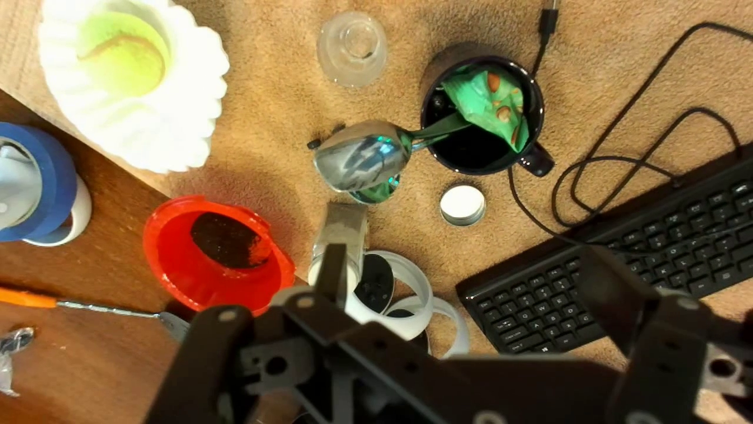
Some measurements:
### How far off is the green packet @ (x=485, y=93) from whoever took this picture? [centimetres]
Depth: 27.7 centimetres.

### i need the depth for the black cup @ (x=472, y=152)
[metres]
Depth: 0.320 metres.

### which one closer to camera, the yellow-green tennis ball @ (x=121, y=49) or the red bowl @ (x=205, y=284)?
The yellow-green tennis ball is closer to the camera.

